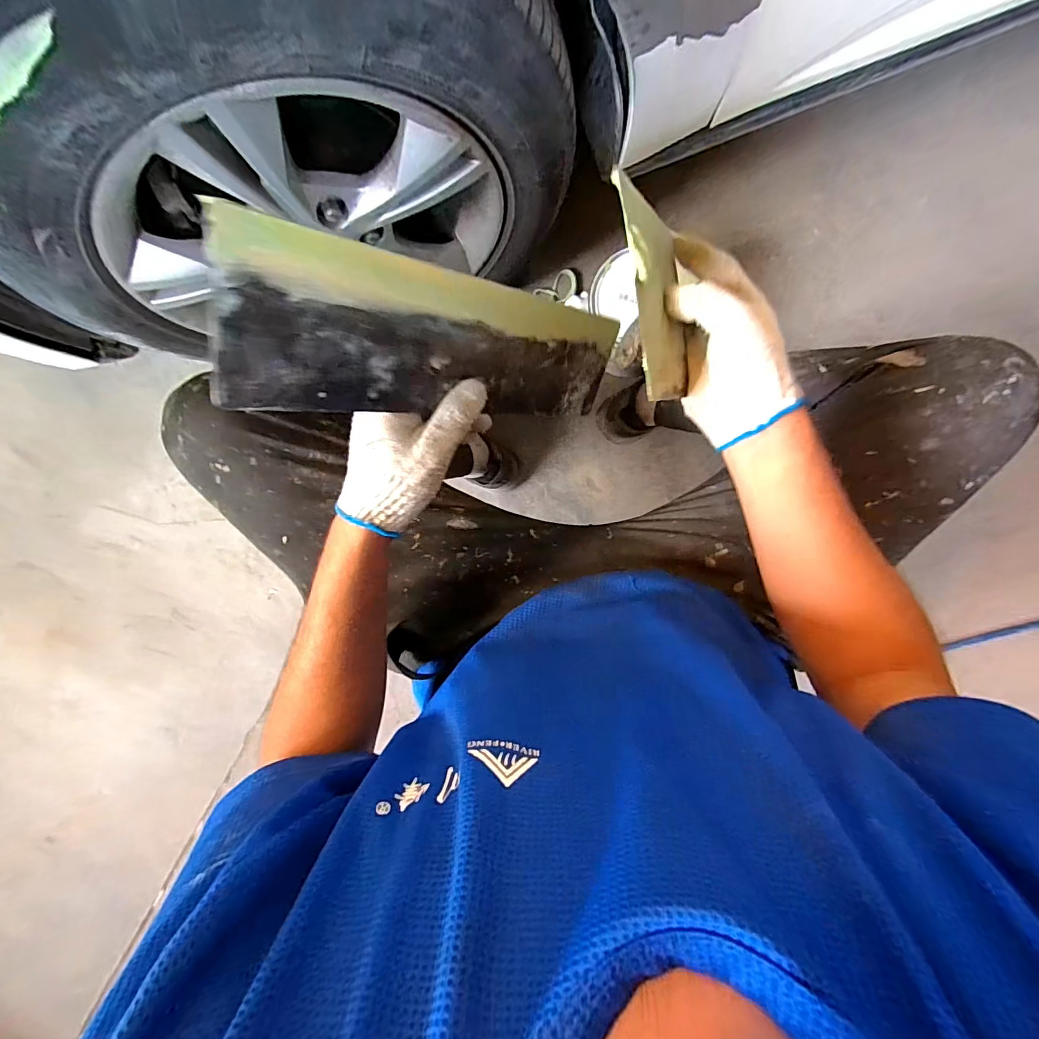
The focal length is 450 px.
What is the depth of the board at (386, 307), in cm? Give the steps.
Opposite edges: (205, 251), (605, 370)
True size ≈ 28.9 cm
Size in pixels = √((605 - 205)² + (370 - 251)²) = 417 px
Depth = focal length · true size / size in pixels = 450 · 28.9 / 417 = 31.2 cm
